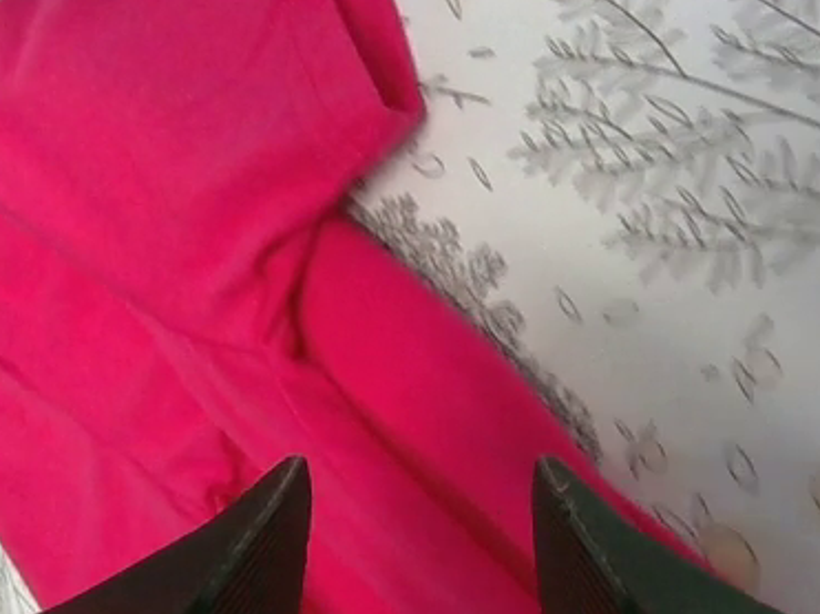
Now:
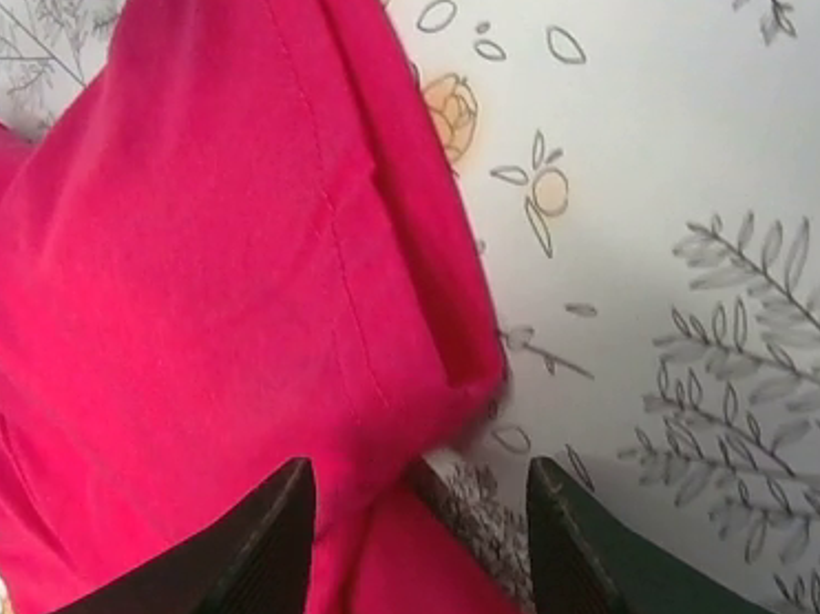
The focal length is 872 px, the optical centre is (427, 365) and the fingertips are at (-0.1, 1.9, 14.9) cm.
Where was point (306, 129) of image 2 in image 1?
out of view
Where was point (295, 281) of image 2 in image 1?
[251, 67]
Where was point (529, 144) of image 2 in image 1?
out of view
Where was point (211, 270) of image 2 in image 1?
[176, 68]
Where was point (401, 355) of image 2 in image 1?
[346, 97]
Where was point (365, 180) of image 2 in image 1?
out of view
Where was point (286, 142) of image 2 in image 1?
out of view
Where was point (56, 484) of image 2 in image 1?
[5, 311]
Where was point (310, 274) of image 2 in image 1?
[265, 59]
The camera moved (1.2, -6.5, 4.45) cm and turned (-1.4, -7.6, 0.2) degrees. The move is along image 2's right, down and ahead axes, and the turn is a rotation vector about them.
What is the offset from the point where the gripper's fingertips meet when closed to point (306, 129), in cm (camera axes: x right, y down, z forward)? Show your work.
Same point in image 1: out of view, so can't triangulate
Estimated depth ≈ 18.0 cm
Right of the camera = (x − centre x) × depth ÷ focal length = (306 − 427) × 18.0 ÷ 872 = -2.5 cm
Down from the camera = (y − centre y) × depth ÷ focal length = (129 − 365) × 18.0 ÷ 872 = -4.9 cm
From the fingertips = (right, down, depth) − fingertips = (-2.5, -4.9, 18.0) − (-0.1, 1.9, 14.9) = (-2.4, -6.8, 3.1) cm
Is that point where the fingertips would close? no
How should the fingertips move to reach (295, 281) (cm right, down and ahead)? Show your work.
Same point in image 1: (251, 67)
Lens distortion: small
Corrected for the turn = (251, 67) rotated by (1.4, 7.6, -0.2) degrees = (367, 49)
Disparity in y = 49 − 281 = -232 px
Pixels from centre = 49 − 365 = -316 px
Depth = (focal length × move down − pixels from centre × move ahead) ÷ disparity = (872 × (-6.5) − (-316) × 4.45) ÷ (-232) = (-5668 − (-1406.2)) ÷ (-232) = -4261.8 ÷ (-232) = 18.4 cm
Right of the camera = (x − centre x) × depth ÷ focal length = (295 − 427) × 18.4 ÷ 872 = -2.8 cm
Down from the camera = (y − centre y) × depth ÷ focal length = (281 − 365) × 18.4 ÷ 872 = -1.8 cm
From the fingertips = (right, down, depth) − fingertips = (-2.8, -1.8, 18.4) − (-0.1, 1.9, 14.9) = (-2.7, -3.7, 3.5) cm
Is that point where the fingertips would close? no
